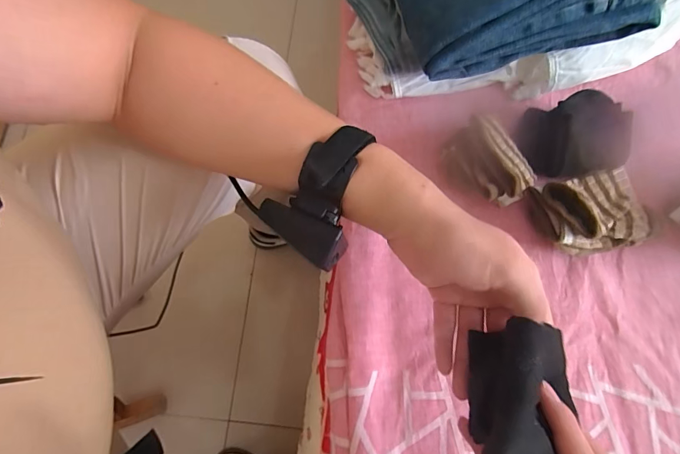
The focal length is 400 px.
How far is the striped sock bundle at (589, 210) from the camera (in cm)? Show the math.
Edges: (533, 226), (643, 205)
True size: about 10.9 cm
Size in pixels = sqrt((643 - 533)^2 + (226 - 205)^2) = 112 px
Depth = focal length * true size / size in pixels = 400 * 10.9 / 112 = 38.9 cm
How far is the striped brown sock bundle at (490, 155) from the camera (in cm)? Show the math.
Edges: (457, 130), (523, 197)
True size: about 9.4 cm
Size in pixels = sqrt((523 - 457)^2 + (197 - 130)^2) = 94 px
Depth = focal length * true size / size in pixels = 400 * 9.4 / 94 = 40.0 cm
